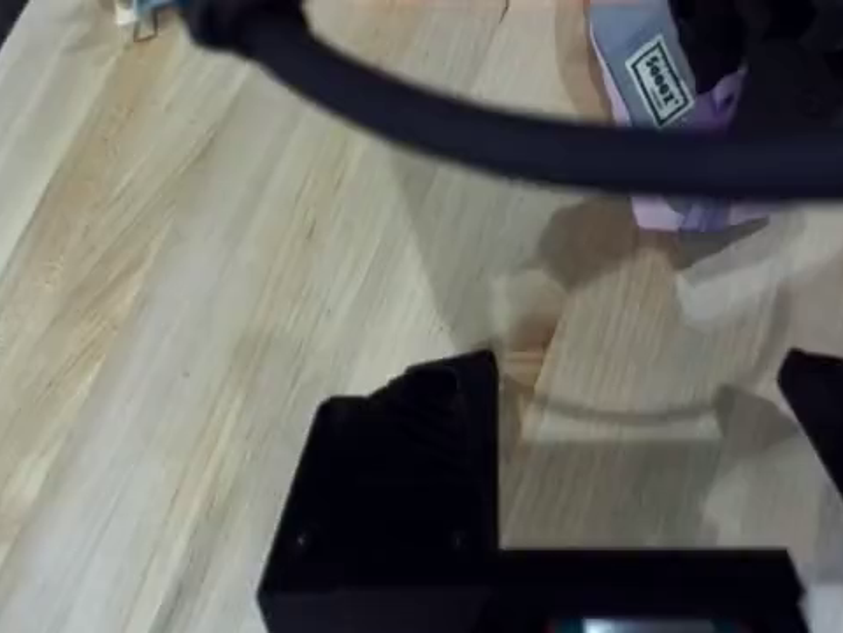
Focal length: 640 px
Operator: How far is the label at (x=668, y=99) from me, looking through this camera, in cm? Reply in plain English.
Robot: Along the camera's viewing axis, the label at (x=668, y=99) is 28.6 cm out.
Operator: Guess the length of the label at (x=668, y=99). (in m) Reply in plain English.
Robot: In real life, the label at (x=668, y=99) is about 0.036 m long.
